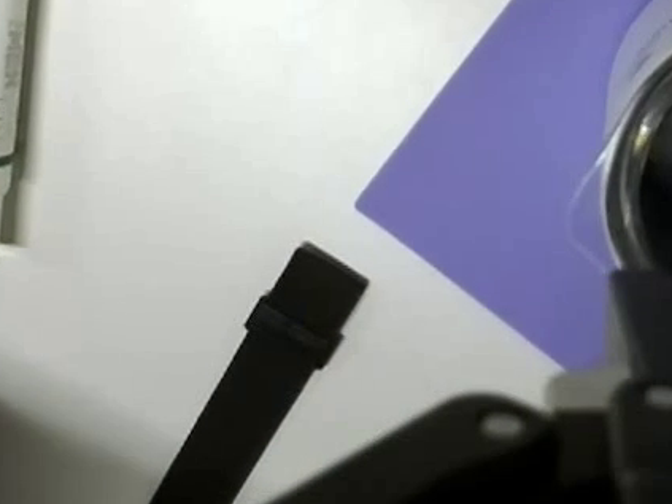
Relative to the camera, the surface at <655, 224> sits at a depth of 25.8cm.
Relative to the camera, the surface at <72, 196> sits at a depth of 39.9cm.
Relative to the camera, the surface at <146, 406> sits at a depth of 42.3cm.
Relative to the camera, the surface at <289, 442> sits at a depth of 41.5cm.
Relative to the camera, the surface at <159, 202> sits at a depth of 39.2cm.
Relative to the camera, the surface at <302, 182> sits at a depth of 37.8cm.
